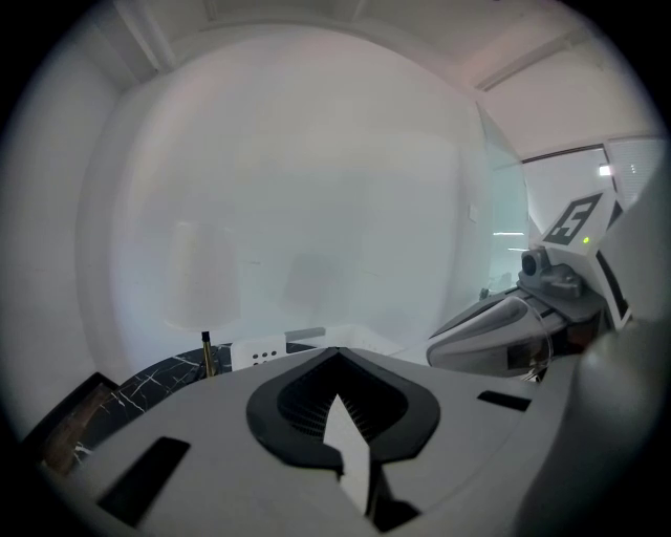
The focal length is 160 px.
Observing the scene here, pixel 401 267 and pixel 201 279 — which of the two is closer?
pixel 201 279

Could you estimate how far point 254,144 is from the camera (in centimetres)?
45.1

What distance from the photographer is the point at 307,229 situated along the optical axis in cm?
54.2

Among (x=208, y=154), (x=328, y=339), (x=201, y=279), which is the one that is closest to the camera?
(x=201, y=279)

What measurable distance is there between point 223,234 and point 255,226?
0.278 m

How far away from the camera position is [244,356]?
206 mm

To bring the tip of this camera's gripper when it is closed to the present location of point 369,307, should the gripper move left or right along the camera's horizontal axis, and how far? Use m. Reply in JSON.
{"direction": "right", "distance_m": 0.133}

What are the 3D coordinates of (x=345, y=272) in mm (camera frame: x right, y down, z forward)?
(36, 10, 595)

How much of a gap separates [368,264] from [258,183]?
507 mm

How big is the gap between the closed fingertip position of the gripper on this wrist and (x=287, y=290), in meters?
0.478

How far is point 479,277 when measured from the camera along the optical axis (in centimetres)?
79.3

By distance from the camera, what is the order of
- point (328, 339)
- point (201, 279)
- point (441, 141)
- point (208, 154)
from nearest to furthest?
point (201, 279) < point (328, 339) < point (208, 154) < point (441, 141)

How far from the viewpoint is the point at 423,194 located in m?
0.634

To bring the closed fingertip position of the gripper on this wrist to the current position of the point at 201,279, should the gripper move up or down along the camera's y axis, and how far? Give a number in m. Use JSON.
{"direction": "up", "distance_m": 0.037}

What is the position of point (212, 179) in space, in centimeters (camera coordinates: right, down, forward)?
(-44.2, -32.2, 43.7)

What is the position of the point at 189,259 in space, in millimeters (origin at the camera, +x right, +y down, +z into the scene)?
(-236, -16, 201)

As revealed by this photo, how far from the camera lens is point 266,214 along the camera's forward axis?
0.502m

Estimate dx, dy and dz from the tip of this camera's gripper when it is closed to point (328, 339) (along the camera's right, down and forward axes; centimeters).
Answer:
(-2.2, 8.9, 19.7)

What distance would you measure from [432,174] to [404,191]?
0.220 meters

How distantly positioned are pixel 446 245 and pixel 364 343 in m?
0.688

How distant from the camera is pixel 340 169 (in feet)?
1.763

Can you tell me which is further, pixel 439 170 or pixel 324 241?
pixel 439 170

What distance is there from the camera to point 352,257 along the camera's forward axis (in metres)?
0.595

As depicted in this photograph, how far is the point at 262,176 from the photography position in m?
0.479

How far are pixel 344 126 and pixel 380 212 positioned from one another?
391mm

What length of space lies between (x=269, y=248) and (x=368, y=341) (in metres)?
0.425
